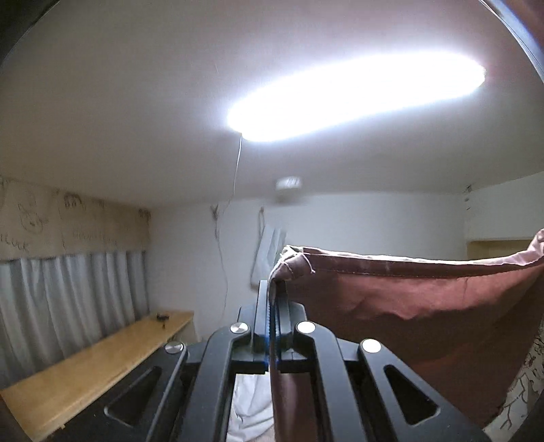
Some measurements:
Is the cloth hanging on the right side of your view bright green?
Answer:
No, the cloth hanging on the right is a dull reddish brown.
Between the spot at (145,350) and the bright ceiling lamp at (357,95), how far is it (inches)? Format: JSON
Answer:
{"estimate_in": 40.3}
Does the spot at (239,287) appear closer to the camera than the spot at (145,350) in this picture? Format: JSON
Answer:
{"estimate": false}
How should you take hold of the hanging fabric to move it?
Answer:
Pinch it gently by its top hem and lift slowly so that it doesn't snag or slip.
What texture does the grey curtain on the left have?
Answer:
Soft vertical folds
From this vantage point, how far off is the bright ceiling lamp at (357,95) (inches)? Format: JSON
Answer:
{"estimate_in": 11.3}
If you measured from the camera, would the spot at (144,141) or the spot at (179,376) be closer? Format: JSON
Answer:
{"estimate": "spot at (179,376)"}
